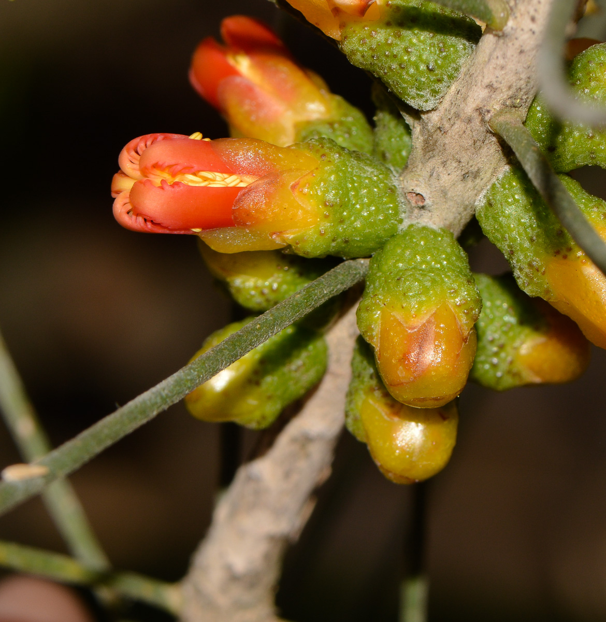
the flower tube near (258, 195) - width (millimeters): 5
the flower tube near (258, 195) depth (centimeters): 4.4
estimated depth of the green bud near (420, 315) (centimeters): 4.3
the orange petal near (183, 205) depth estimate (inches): 1.7
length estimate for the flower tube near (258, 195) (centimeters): 1.3
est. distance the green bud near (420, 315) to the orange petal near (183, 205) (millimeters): 11
